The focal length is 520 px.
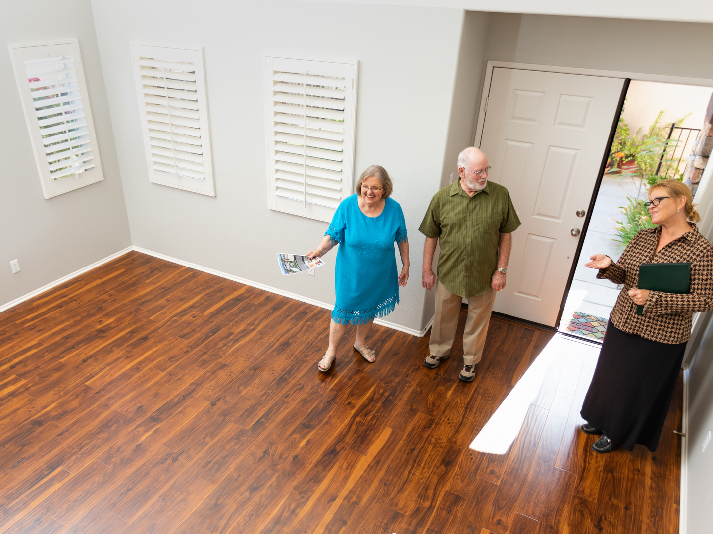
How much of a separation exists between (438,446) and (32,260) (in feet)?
11.6

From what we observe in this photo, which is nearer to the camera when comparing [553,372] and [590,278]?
[553,372]

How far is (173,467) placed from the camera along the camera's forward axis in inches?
108

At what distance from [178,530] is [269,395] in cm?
102

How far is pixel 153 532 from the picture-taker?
7.90 ft

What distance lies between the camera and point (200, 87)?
3947mm

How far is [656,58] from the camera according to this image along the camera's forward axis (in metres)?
3.18

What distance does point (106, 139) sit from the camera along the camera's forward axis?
450 centimetres

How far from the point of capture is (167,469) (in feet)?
8.97

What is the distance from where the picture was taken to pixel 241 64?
3747mm

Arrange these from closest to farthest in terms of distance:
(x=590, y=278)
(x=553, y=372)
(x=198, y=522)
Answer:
(x=198, y=522)
(x=553, y=372)
(x=590, y=278)

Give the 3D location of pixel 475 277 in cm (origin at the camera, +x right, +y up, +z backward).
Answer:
(72, -6, -323)

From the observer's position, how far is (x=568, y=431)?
3.18 metres

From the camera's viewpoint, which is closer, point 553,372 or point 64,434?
point 64,434

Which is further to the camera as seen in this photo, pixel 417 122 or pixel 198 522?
pixel 417 122

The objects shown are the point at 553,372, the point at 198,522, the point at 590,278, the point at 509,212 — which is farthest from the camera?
the point at 590,278

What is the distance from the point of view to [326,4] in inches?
131

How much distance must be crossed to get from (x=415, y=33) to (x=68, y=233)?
3324mm

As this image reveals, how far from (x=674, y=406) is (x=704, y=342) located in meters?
0.45

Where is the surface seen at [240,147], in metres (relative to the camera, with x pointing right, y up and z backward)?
(-0.92, 0.95, -4.06)

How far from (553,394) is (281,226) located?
91.7 inches

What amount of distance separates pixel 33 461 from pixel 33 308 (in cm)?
176

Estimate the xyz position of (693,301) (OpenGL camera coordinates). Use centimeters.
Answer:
(153, -16, -248)
